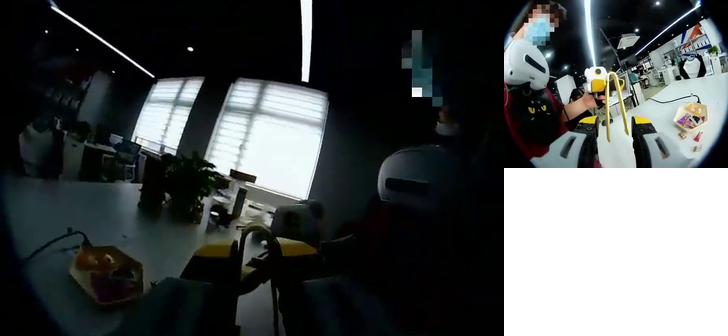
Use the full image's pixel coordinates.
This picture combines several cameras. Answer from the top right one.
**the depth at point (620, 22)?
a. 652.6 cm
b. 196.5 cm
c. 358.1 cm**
b.

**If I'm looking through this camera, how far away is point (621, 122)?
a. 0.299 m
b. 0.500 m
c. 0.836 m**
b.

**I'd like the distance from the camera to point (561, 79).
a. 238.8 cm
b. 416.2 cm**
b.

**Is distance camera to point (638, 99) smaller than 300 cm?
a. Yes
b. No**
a.

